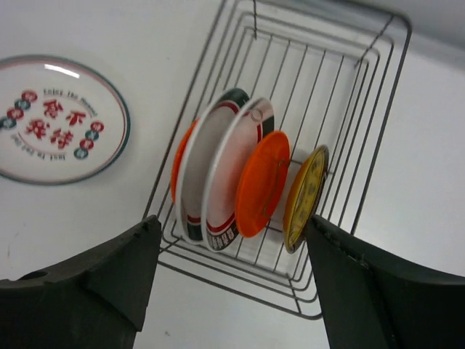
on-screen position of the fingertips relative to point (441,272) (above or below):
above
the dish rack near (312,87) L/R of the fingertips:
right
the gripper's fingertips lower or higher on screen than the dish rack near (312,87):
lower
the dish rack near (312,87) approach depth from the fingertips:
13.5in
